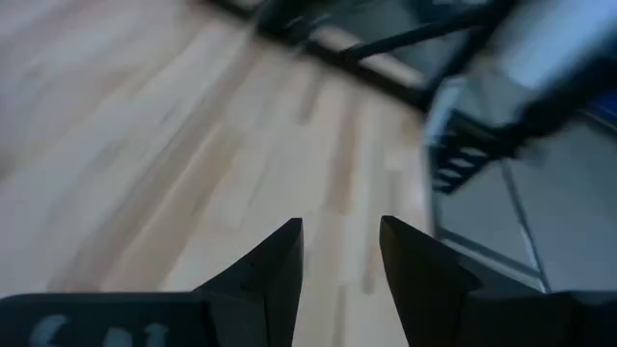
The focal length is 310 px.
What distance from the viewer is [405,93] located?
2.351 ft

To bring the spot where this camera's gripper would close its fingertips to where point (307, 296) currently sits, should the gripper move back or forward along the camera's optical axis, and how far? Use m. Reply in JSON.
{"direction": "forward", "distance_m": 0.234}

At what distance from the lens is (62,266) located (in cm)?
26.9

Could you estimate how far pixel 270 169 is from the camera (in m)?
0.433

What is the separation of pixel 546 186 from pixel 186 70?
311.0 cm

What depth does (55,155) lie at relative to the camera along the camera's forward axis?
325 mm

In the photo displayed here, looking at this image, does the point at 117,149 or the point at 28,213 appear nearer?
the point at 28,213

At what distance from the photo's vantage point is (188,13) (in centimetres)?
58.5

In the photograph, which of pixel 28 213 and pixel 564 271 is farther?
pixel 564 271

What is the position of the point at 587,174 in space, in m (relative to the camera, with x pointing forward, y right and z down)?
(3.146, 2.815, -0.021)

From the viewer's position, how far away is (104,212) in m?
0.310

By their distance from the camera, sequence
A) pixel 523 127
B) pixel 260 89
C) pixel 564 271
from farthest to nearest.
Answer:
pixel 564 271, pixel 523 127, pixel 260 89

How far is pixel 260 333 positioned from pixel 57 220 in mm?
329

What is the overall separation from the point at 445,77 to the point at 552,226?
7.546 ft

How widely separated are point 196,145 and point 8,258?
0.212 m

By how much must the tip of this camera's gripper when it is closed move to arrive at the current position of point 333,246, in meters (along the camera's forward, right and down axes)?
(0.288, 0.018, 0.069)

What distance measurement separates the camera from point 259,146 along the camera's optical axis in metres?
0.453

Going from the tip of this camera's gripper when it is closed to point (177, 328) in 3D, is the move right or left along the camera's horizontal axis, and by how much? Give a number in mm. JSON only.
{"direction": "left", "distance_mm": 25}

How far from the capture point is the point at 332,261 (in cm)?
38.3

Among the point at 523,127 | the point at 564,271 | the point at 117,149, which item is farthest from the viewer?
the point at 564,271

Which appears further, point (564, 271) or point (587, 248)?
point (587, 248)

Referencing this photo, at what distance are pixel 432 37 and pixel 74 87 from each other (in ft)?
1.942

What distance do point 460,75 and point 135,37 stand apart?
602mm

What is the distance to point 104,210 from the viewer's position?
12.25 inches

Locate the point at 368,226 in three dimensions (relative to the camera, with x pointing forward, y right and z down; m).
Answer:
(0.444, 0.082, 0.070)

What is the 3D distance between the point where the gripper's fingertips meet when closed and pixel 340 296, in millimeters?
278

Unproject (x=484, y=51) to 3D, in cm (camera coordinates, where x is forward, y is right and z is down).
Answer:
(59.1, 33.1, -24.0)
